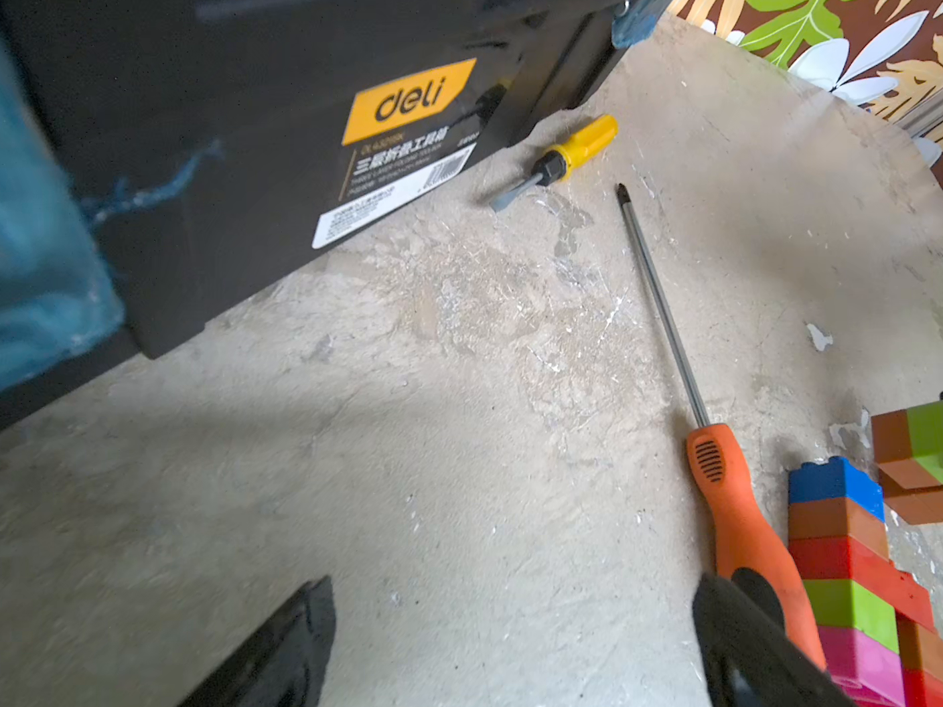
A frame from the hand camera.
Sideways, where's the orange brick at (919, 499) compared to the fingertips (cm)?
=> Estimate: 25 cm right.
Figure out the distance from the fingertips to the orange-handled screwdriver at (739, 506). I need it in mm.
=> About 147 mm straight-line.
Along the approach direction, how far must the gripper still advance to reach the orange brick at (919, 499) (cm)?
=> I'd say 15 cm.
